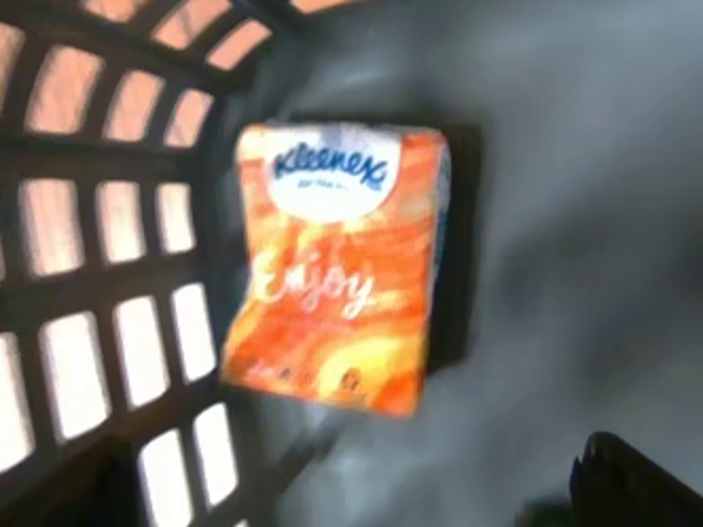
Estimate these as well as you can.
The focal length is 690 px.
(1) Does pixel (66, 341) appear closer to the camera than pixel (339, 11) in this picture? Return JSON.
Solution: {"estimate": true}
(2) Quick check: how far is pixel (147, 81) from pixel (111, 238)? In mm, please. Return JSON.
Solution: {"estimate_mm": 39}
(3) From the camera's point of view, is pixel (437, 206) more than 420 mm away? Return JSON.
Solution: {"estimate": false}
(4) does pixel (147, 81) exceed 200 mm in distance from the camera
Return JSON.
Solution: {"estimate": false}
